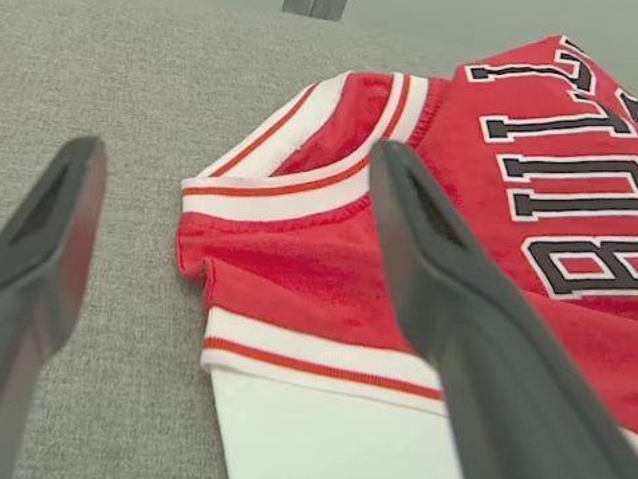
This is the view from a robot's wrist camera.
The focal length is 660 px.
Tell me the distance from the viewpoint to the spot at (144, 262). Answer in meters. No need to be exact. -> I'd estimate 0.24 meters.
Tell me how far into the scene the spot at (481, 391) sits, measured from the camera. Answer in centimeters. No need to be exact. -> I'd say 8 centimeters.
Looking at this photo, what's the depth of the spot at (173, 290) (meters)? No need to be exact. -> I'd estimate 0.23 meters.
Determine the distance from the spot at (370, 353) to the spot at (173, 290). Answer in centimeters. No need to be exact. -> Estimated: 7 centimeters.
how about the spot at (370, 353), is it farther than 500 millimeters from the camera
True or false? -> false
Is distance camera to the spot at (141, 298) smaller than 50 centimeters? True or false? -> true
